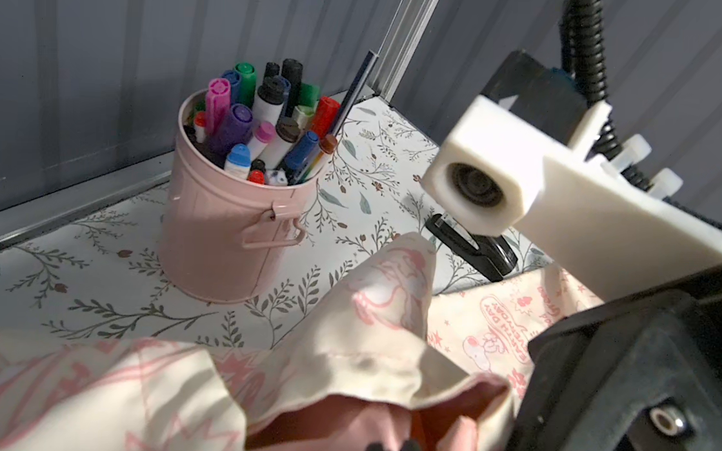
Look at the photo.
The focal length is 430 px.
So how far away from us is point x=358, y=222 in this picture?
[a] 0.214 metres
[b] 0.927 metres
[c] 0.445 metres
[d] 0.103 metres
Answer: c
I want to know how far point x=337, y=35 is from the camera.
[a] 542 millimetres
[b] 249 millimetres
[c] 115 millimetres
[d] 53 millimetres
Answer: a
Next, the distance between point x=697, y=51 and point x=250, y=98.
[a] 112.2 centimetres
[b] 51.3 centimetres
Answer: b
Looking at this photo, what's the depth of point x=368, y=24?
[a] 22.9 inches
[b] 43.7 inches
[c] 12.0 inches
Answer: a
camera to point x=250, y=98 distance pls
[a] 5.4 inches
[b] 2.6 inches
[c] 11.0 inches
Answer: c
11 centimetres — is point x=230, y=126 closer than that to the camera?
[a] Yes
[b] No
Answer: b
